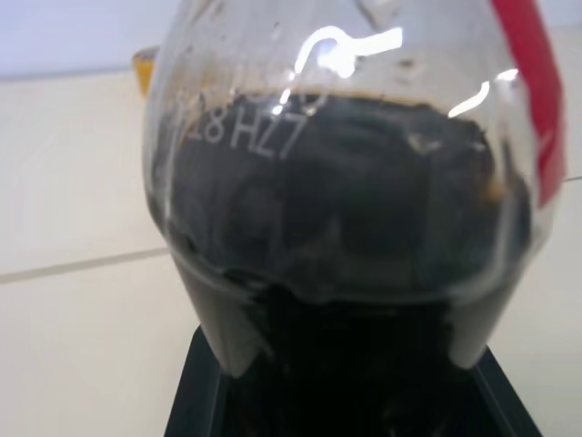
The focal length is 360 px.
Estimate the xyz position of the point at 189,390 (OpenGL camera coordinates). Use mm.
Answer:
(-19, -31, -65)

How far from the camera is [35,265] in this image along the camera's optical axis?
191 mm

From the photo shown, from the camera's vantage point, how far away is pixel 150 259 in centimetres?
18.8

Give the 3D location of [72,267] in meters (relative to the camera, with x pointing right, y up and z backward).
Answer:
(-0.117, -0.025, -0.189)

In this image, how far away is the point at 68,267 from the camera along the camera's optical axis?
189 mm

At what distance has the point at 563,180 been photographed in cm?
21.6

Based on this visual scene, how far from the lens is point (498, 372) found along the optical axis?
7.4cm

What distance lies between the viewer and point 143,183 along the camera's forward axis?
22.8cm

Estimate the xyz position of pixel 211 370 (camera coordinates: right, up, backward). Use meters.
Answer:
(-0.015, -0.028, -0.066)

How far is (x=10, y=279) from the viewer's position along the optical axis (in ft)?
0.604

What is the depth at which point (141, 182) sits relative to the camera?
0.755ft

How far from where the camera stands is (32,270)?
18.8 centimetres
